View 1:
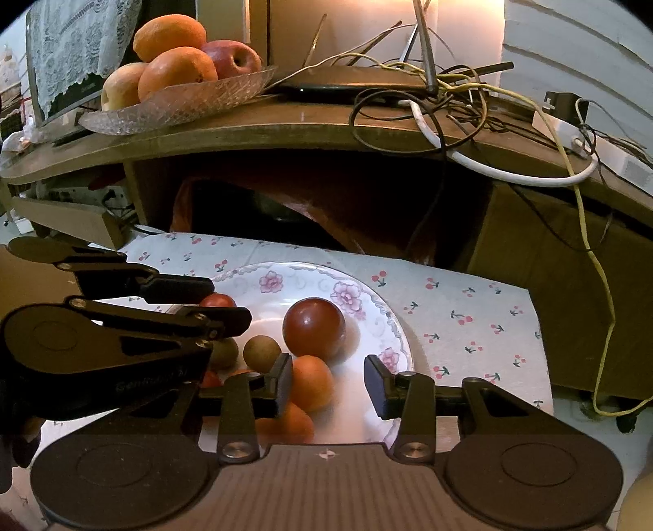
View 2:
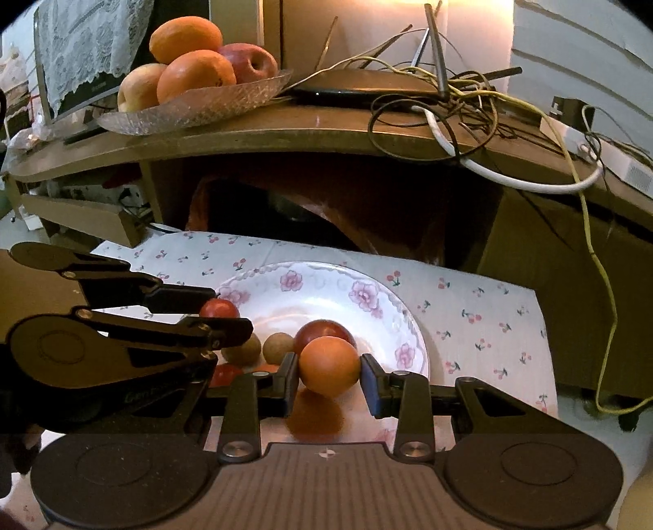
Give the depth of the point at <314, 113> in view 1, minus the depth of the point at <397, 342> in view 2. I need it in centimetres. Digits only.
3.9

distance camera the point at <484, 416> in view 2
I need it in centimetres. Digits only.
6.5

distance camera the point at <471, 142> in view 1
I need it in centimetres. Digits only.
19.2

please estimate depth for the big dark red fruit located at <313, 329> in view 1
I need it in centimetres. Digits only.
18.3

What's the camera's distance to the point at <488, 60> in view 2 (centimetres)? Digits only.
37.8

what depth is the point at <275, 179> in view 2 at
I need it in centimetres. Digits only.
34.5

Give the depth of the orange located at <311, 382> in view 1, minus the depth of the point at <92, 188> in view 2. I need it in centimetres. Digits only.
-21.9

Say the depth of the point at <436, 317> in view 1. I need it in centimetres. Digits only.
23.3

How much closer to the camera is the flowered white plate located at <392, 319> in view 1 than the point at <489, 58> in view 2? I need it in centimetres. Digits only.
18.1

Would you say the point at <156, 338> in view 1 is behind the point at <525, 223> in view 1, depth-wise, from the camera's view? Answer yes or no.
no

